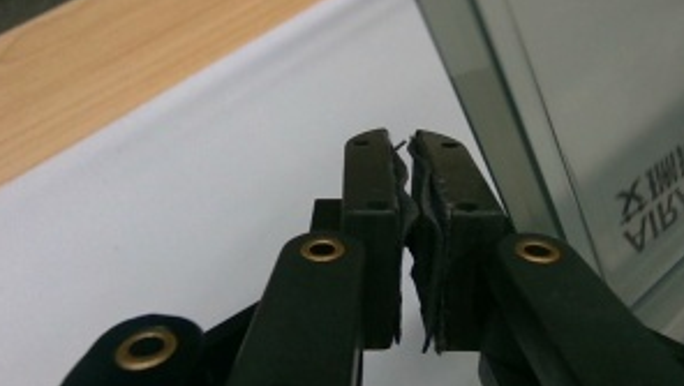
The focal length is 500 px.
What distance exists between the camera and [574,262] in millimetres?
73

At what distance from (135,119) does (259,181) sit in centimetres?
5.5

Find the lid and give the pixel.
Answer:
(641, 56)

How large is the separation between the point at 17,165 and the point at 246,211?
10.7 centimetres

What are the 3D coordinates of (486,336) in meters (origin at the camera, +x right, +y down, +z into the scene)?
(0.024, 0.024, 0.082)

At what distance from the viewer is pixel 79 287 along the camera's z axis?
6.13 inches

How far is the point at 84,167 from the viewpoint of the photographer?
0.176 m

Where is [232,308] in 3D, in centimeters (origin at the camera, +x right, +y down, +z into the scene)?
(-3.2, 3.4, 14.9)

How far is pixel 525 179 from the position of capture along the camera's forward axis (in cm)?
10.5

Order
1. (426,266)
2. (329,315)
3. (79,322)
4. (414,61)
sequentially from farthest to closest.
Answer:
(414,61) > (79,322) > (426,266) > (329,315)

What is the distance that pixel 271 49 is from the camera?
0.195 metres

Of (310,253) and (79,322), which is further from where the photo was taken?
(79,322)

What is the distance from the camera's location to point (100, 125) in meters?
0.211

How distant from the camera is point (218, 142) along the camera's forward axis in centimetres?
17.7

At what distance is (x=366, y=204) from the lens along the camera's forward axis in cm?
8.5

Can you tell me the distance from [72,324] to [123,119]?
0.074 m

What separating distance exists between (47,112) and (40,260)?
0.083 metres

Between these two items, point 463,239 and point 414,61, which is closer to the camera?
point 463,239
